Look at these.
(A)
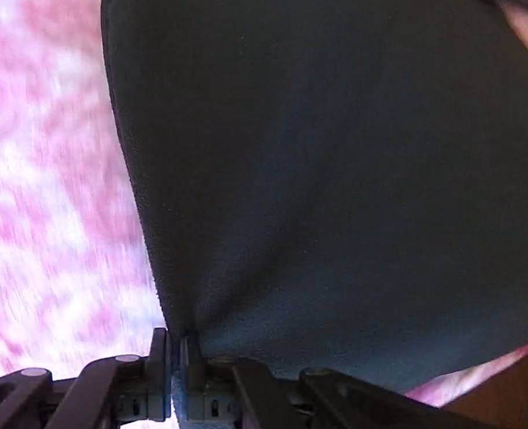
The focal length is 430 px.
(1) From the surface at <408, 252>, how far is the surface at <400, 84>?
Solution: The surface at <400, 84> lies at a distance from the surface at <408, 252> of about 10.3 centimetres.
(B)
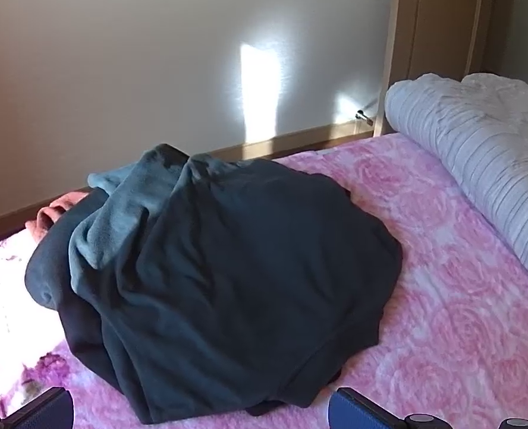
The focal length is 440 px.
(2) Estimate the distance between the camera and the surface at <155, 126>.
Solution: From the lens, the surface at <155, 126> is about 159.7 centimetres away.
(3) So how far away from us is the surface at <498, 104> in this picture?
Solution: The camera is separated from the surface at <498, 104> by 88.0 centimetres.
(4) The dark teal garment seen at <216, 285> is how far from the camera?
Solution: The z-distance from the camera to the dark teal garment seen at <216, 285> is 53.9 centimetres.
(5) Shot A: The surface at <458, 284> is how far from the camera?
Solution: The surface at <458, 284> appears at a camera distance of 21.7 centimetres.
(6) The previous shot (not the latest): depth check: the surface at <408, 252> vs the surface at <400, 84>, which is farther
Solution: Of the surface at <408, 252> and the surface at <400, 84>, the one with the larger depth is the surface at <400, 84>.
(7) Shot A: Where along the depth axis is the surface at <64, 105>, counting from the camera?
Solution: The distance from the camera to the surface at <64, 105> is 23.2 centimetres.
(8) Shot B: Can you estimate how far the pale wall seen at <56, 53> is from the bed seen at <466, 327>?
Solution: distance from the bed seen at <466, 327> to the pale wall seen at <56, 53> is roughly 135.8 centimetres
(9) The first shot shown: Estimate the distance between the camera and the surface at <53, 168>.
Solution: As far as I can tell, the surface at <53, 168> is 21.7 centimetres from the camera.
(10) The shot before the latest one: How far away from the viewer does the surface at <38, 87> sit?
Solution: In camera coordinates, the surface at <38, 87> has a depth of 23.2 centimetres.
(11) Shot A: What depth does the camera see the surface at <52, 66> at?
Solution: The depth of the surface at <52, 66> is 24.0 centimetres.
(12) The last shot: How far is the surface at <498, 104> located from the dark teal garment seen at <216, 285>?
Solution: The surface at <498, 104> and the dark teal garment seen at <216, 285> are 76.8 centimetres apart.
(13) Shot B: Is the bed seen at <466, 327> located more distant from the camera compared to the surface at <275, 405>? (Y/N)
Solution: Y
